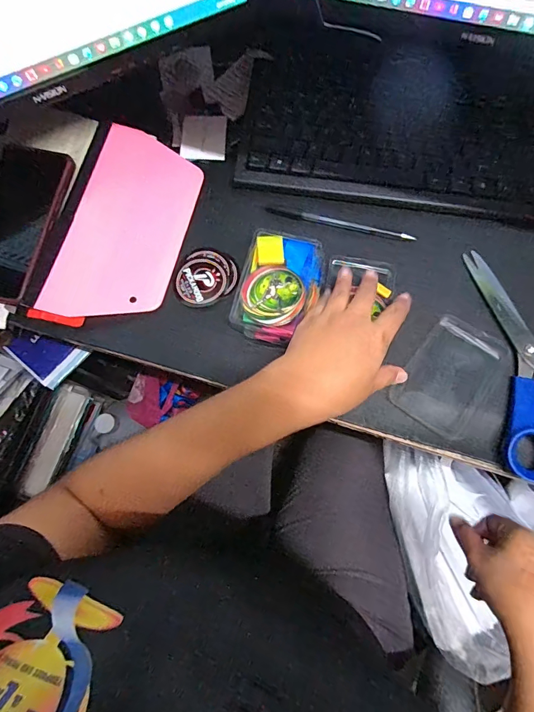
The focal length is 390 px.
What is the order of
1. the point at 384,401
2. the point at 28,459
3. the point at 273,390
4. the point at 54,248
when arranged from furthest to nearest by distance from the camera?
1. the point at 28,459
2. the point at 54,248
3. the point at 384,401
4. the point at 273,390

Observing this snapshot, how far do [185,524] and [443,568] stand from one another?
0.35 m

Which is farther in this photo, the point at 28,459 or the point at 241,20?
the point at 28,459

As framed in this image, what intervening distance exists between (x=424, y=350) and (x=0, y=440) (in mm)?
640

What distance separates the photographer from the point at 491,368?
368 millimetres

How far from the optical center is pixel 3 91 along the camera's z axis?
1.150ft

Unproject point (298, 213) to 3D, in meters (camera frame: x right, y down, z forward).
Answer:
(0.033, -0.154, 0.423)

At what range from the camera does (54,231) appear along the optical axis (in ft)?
1.33

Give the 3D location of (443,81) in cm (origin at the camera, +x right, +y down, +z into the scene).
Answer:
(17.5, -27.2, 38.8)

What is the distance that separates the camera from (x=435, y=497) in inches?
20.01

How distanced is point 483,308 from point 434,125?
7.74 inches

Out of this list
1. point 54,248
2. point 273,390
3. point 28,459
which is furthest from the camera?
point 28,459

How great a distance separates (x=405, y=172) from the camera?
41.8 cm

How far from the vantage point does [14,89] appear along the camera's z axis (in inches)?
13.96

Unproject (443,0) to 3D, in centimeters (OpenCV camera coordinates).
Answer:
(16.1, -32.5, 35.8)

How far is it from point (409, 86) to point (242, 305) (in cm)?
28.0

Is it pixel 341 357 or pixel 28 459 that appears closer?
pixel 341 357

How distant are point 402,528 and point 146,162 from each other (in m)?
0.56

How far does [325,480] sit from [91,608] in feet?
1.42

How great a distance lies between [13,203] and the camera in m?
0.46

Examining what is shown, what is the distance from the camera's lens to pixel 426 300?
389 millimetres

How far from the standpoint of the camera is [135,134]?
44.4 cm

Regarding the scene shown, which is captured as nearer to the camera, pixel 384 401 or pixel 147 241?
pixel 384 401
